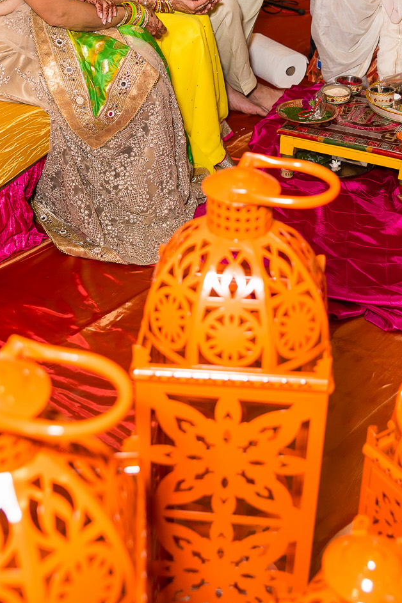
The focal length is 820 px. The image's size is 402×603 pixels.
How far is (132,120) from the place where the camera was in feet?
7.63

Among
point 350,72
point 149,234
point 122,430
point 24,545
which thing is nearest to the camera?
point 24,545

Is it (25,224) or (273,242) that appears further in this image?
(25,224)

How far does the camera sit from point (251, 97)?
321cm

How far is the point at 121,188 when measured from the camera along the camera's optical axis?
2389mm

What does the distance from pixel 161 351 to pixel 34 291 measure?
1.32 metres

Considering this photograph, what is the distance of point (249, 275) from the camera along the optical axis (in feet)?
3.27

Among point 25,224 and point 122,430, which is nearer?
point 122,430

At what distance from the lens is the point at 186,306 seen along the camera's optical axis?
3.35ft

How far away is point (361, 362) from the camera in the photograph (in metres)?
2.08

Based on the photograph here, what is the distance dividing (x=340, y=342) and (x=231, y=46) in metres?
1.41

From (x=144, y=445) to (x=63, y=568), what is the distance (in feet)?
1.11

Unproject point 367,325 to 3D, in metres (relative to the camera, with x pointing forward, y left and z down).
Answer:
(2.21, -0.44, 0.06)

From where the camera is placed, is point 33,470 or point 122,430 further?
point 122,430

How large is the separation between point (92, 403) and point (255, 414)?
0.48 metres

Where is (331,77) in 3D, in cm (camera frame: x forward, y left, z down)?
(341, -56, -95)

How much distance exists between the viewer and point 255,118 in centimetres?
319

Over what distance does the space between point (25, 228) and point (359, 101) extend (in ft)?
3.89

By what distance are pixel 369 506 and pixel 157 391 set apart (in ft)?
1.35

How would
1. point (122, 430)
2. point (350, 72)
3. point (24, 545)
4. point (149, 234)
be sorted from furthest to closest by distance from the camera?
point (350, 72)
point (149, 234)
point (122, 430)
point (24, 545)

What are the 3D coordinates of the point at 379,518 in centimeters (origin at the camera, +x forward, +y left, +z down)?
(124, -26, 30)

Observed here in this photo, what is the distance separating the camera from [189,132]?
272cm

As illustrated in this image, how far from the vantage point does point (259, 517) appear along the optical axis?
1129 mm
